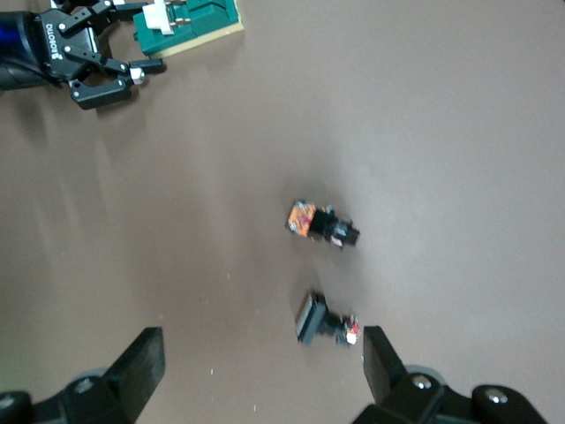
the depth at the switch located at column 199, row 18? 36.7 cm
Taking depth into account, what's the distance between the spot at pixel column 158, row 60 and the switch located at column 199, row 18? 7.4 cm
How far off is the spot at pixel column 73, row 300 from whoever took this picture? 45.0 cm
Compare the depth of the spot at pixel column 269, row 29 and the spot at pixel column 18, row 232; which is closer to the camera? the spot at pixel column 269, row 29
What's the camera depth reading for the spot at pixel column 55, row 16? 37.6 cm
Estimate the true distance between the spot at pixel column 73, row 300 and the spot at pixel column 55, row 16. 34.4 cm
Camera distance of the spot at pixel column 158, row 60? 40.4 cm
